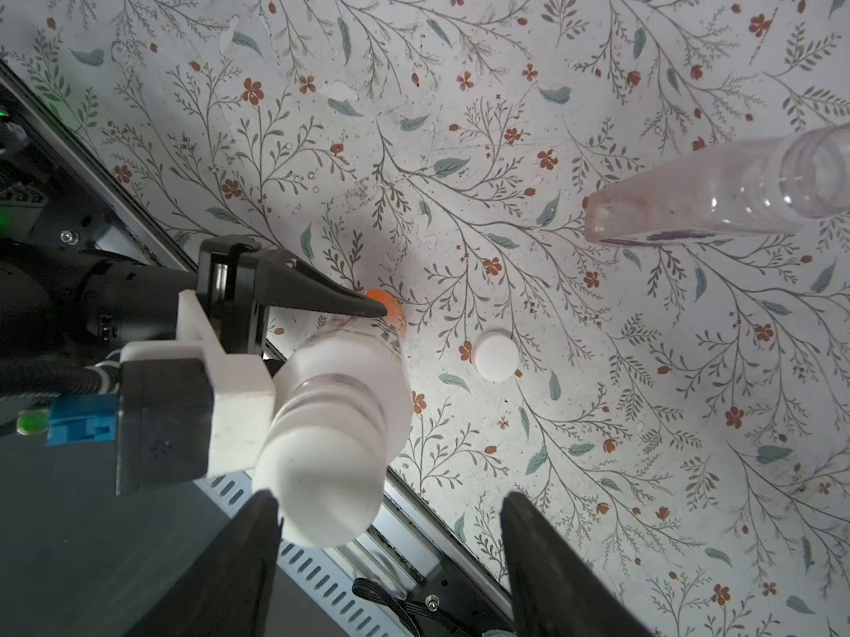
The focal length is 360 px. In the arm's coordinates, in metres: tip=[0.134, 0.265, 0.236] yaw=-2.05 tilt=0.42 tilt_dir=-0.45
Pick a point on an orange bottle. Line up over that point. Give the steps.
Orange bottle: pixel (347, 381)
Going straight down, the gripper lands at: (392, 495)
Error right in the image ≈ -0.016 m
Error up in the image ≈ 0.027 m
Image right, in the arm's axes = (cos(yaw), sin(yaw)) = (cos(-2.05), sin(-2.05)) = (-0.461, -0.887)
Image up, in the arm's axes = (-sin(yaw), cos(yaw)) = (0.887, -0.461)
Move = error right × image right + error up × image up = -0.016 × (-0.461, -0.887) + 0.027 × (0.887, -0.461) = (0.031, 0.002) m
Goal = tip + move = (0.134, 0.265) + (0.031, 0.002) = (0.165, 0.267) m
Distance to move = √(0.031² + 0.002²) = 0.031 m
Already lined up (within 0.02 m)? 0.031 ≥ 0.02, so no
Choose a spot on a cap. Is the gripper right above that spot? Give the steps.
Cap: pixel (320, 491)
Going straight down, the gripper lands at: (392, 495)
Error right in the image ≈ -0.021 m
Error up in the image ≈ 0.003 m
Image right, in the arm's axes = (cos(yaw), sin(yaw)) = (cos(-2.05), sin(-2.05)) = (-0.461, -0.887)
Image up, in the arm's axes = (-sin(yaw), cos(yaw)) = (0.887, -0.461)
Move = error right × image right + error up × image up = -0.021 × (-0.461, -0.887) + 0.003 × (0.887, -0.461) = (0.012, 0.017) m
Goal = tip + move = (0.134, 0.265) + (0.012, 0.017) = (0.146, 0.282) m
Distance to move = √(0.012² + 0.017²) = 0.021 m
Lined up (within 0.02 m)? 0.021 ≥ 0.02, so no
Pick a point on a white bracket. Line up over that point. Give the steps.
White bracket: pixel (237, 386)
Going straight down, the gripper lands at: (392, 495)
Error right in the image ≈ -0.052 m
Error up in the image ≈ 0.026 m
Image right, in the arm's axes = (cos(yaw), sin(yaw)) = (cos(-2.05), sin(-2.05)) = (-0.461, -0.887)
Image up, in the arm's axes = (-sin(yaw), cos(yaw)) = (0.887, -0.461)
Move = error right × image right + error up × image up = -0.052 × (-0.461, -0.887) + 0.026 × (0.887, -0.461) = (0.047, 0.034) m
Goal = tip + move = (0.134, 0.265) + (0.047, 0.034) = (0.181, 0.299) m
Distance to move = √(0.047² + 0.034²) = 0.058 m
Already lined up (within 0.02 m)? 0.058 ≥ 0.02, so no
